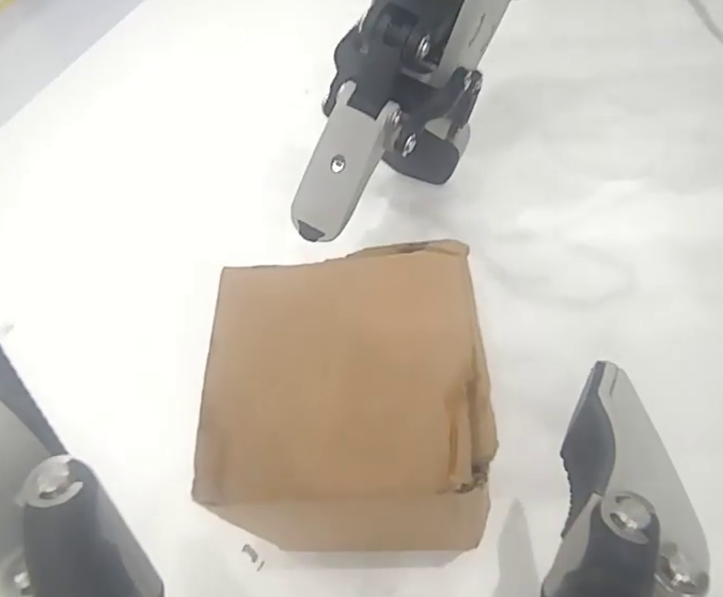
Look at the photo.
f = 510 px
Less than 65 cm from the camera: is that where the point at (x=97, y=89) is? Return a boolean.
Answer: True
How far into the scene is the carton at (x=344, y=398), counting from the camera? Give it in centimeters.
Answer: Approximately 14.1 cm
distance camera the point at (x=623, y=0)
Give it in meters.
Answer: Approximately 0.381 m
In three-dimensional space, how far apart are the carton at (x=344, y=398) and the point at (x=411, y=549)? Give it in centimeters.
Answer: Approximately 8.1 cm
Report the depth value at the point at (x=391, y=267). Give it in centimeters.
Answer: Approximately 16.4 cm
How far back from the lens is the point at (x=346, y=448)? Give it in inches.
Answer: Approximately 5.2 in
